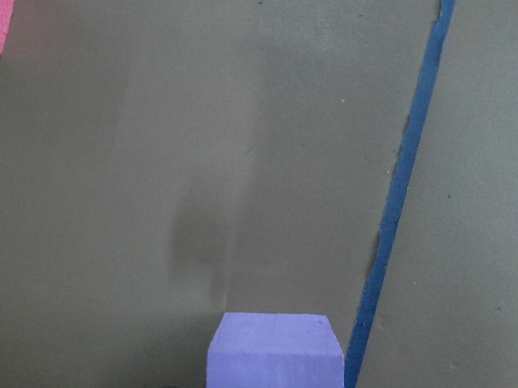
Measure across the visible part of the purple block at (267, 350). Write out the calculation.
True size ≈ 5.9 cm
Edges: (209, 350), (341, 350)
Size in the image = 341 - 209 = 132 px
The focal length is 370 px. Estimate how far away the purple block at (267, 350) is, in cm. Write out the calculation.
Distance from the camera = focal length * true size / size in the image = 370 * 5.9 / 132 = 16.5 cm
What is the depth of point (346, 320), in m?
0.222
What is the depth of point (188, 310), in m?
0.225
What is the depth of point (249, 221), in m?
0.226
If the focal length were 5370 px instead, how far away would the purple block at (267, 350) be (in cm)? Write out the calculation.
Distance from the camera = focal length * true size / size in the image = 5370 * 5.9 / 132 = 240.0 cm
